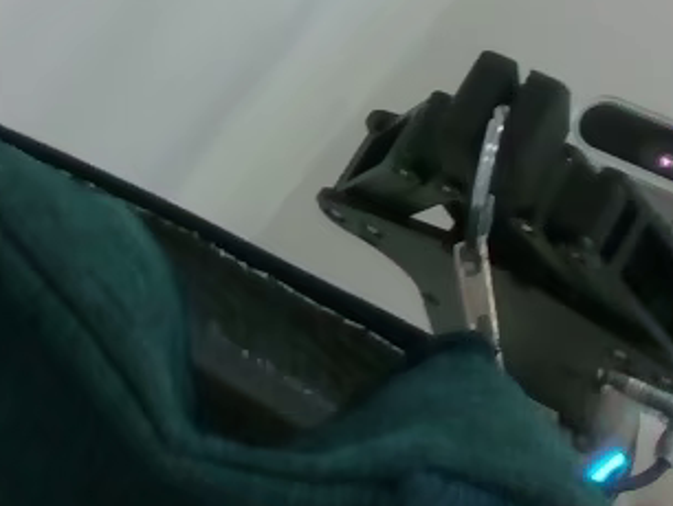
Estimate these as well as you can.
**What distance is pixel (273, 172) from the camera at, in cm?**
149.0 centimeters

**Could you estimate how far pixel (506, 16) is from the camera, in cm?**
167.3 centimeters

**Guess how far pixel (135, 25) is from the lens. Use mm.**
931 millimeters

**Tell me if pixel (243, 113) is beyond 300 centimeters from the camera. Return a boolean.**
false

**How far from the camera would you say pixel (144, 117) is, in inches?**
41.8 inches

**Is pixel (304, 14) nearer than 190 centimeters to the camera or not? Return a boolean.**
true

